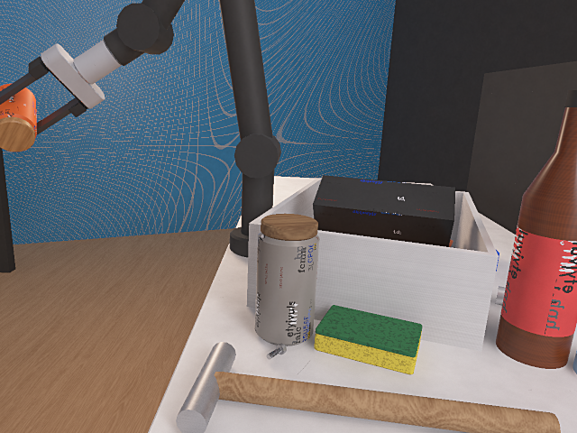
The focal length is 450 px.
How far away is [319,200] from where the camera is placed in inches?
27.30

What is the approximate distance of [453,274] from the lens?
1.737 feet

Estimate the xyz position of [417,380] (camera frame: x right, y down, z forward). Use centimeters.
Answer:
(13.6, 17.2, 47.7)

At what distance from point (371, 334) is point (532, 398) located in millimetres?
167

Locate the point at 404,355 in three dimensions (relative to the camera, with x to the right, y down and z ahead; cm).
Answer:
(12.3, 14.9, 48.2)

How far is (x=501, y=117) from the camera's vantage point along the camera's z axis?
4.741ft

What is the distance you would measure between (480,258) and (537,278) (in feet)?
0.197

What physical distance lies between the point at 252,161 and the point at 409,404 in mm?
482

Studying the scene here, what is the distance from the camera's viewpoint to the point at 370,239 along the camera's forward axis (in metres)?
0.548

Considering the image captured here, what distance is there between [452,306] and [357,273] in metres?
0.116

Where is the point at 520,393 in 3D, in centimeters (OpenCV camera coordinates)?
(23.6, 18.1, 46.5)

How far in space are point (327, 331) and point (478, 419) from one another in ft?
0.568

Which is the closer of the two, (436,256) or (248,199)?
(436,256)

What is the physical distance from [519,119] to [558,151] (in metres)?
0.955

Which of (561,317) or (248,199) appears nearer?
(561,317)

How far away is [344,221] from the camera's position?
69.6cm

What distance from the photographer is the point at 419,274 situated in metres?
0.541

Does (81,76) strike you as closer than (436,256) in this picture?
No

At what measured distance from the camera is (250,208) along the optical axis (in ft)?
2.641

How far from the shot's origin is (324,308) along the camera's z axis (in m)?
0.587

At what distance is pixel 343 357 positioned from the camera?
51.0 centimetres
